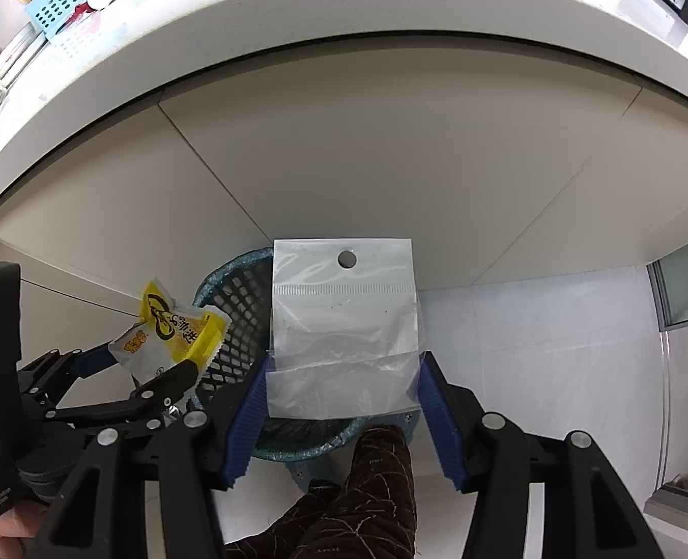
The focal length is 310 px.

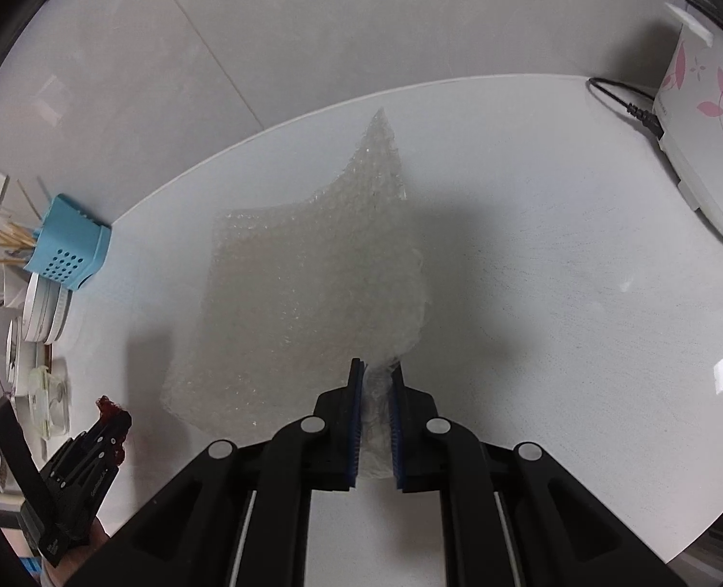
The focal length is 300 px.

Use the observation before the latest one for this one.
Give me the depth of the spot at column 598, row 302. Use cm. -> 80.7 centimeters
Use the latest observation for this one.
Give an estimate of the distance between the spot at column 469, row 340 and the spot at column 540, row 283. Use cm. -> 6.5 centimeters
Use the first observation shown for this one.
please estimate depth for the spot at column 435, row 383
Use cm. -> 9.7 centimeters
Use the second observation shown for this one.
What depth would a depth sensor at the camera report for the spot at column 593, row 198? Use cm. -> 18.0 centimeters
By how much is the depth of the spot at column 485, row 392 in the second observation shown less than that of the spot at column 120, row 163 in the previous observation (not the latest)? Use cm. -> 4.6 centimeters
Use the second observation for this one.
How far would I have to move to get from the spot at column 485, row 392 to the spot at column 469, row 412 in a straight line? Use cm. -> 1.6 centimeters
